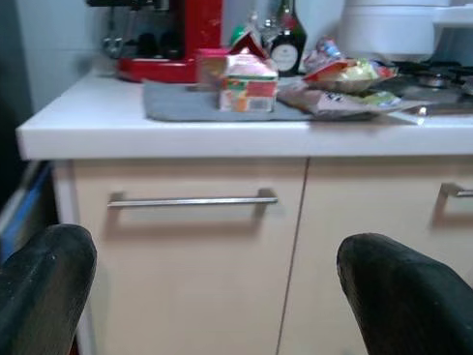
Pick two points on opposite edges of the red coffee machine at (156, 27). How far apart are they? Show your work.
Real size ≈ 23.0 cm
Edge pixels: (109, 27), (221, 27)
Size in pixels = 221 - 109 = 112 px
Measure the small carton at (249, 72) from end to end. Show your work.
Real size ≈ 9.1 cm
Edge pixels: (247, 111), (252, 35)
Size in pixels = √((252 - 247)² + (111 - 35)²) = 76 px
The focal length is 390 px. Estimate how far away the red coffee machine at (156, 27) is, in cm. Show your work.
Depth = focal length × real size / size in pixels = 390 × 23.0 / 112 = 80.1 cm
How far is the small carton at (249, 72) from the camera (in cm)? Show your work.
Depth = focal length × real size / size in pixels = 390 × 9.1 / 76 = 46.7 cm
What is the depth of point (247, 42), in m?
0.47
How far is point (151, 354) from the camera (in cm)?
62.1
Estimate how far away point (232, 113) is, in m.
0.50
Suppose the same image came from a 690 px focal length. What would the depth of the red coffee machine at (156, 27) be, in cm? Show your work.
Depth = focal length × real size / size in pixels = 690 × 23.0 / 112 = 141.7 cm
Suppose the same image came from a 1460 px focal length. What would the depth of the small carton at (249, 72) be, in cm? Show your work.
Depth = focal length × real size / size in pixels = 1460 × 9.1 / 76 = 174.8 cm
